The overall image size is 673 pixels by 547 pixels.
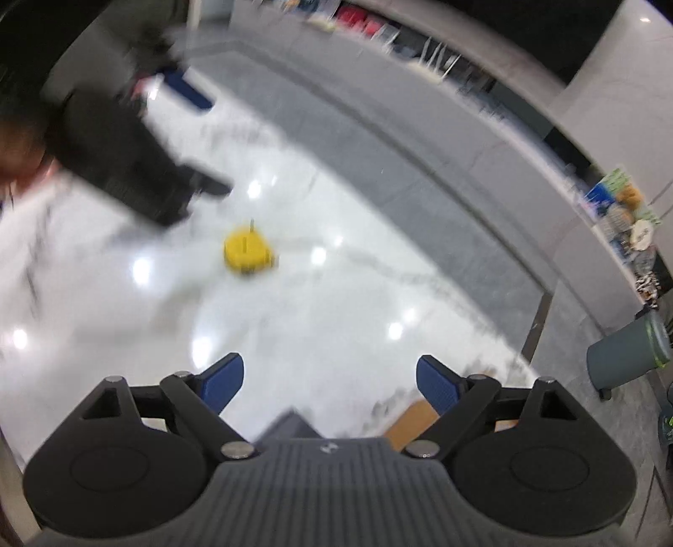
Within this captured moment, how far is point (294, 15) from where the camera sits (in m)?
1.428

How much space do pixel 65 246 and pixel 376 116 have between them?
1.527 metres

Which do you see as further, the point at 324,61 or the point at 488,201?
the point at 324,61

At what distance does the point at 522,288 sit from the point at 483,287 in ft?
0.782

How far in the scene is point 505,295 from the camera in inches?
40.92

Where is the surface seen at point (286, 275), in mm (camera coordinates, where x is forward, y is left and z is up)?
(332, 48, 8)

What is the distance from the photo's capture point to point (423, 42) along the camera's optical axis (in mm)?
1279

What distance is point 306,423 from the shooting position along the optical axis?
0.831ft

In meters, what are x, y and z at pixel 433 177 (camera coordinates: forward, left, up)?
(1.284, -0.449, 0.463)

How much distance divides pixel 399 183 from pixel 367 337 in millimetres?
991

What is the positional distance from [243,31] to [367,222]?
7.771 feet

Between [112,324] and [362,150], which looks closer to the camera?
[112,324]

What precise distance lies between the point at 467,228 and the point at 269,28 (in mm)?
1848

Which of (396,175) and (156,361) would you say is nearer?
(156,361)

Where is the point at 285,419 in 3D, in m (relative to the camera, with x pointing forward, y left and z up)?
(0.255, 0.040, -0.118)

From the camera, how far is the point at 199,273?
0.302 m

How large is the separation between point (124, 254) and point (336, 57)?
1.732 metres

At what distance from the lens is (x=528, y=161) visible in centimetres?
111.0

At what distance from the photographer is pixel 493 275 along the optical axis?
3.516ft

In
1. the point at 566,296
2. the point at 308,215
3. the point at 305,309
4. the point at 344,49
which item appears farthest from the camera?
the point at 344,49

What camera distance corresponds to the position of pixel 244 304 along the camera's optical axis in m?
0.301

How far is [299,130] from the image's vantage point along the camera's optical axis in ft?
3.928

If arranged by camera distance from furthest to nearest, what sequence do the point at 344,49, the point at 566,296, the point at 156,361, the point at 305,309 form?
the point at 344,49 → the point at 566,296 → the point at 305,309 → the point at 156,361
